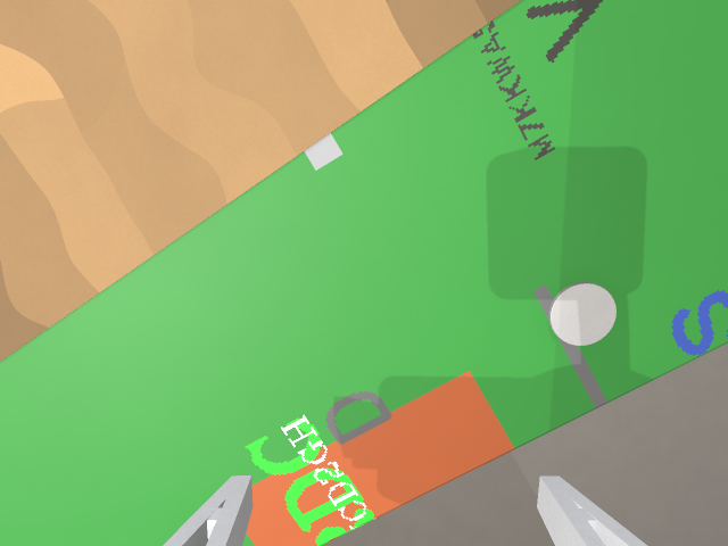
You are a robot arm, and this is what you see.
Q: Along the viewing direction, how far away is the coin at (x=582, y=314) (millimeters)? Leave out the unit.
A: 158
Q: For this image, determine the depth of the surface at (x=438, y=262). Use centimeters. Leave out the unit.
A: 15.6
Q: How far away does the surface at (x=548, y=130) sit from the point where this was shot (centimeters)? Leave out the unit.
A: 14.7
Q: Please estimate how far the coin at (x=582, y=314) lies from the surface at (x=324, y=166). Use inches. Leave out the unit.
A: 3.7
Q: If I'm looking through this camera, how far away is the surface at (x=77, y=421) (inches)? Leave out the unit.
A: 6.7
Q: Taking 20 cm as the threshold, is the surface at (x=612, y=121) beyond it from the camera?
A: No
